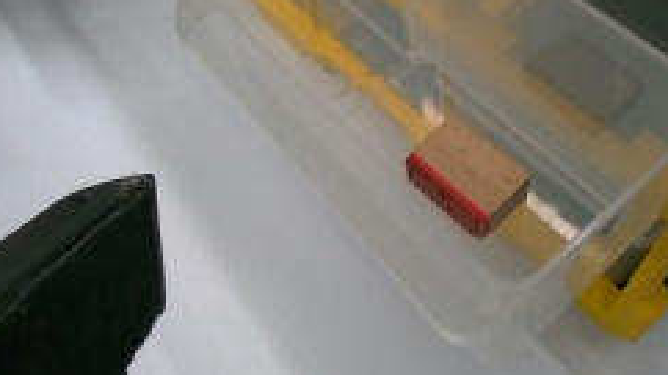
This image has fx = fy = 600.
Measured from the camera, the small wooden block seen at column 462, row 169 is 7.7in away.
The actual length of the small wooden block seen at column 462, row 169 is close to 1.5in.
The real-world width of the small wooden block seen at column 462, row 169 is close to 1.0in.
